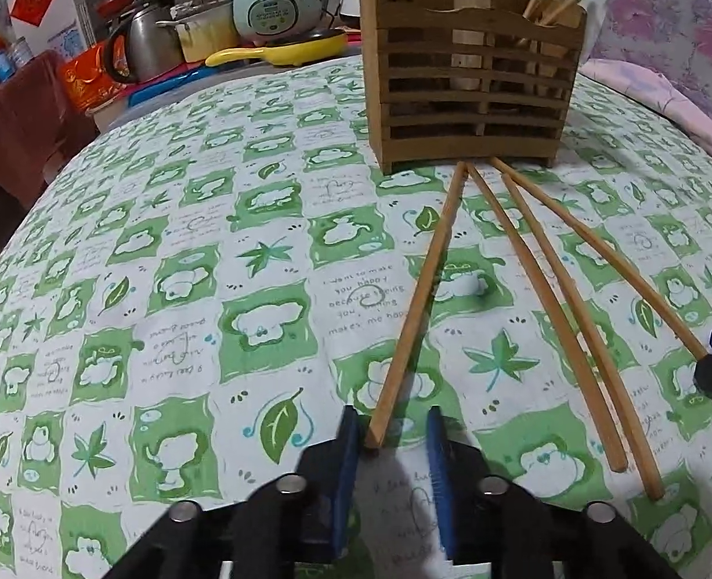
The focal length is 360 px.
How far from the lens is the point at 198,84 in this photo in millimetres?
569

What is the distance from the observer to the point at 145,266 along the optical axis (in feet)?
0.642

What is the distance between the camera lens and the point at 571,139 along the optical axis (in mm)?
274

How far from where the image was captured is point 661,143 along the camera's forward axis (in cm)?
30.0

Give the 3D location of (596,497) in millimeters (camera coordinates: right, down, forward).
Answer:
(87, 75, 92)

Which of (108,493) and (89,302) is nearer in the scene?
(108,493)

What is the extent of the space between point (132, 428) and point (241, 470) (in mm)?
58

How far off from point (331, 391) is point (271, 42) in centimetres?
68.8

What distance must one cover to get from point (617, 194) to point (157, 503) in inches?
13.34

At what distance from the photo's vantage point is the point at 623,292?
156 mm

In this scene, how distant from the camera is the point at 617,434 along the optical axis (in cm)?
10.6

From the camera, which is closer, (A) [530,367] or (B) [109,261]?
(A) [530,367]

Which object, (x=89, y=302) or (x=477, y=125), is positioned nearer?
(x=89, y=302)

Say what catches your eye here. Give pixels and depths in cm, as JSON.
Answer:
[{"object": "wooden holder", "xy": [467, 96], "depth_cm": 20.2}]

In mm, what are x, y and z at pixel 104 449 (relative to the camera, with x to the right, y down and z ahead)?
(-116, 66, 119)

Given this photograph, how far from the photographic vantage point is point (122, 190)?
0.277 meters

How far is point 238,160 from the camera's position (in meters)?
0.272

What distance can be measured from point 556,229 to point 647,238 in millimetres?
77
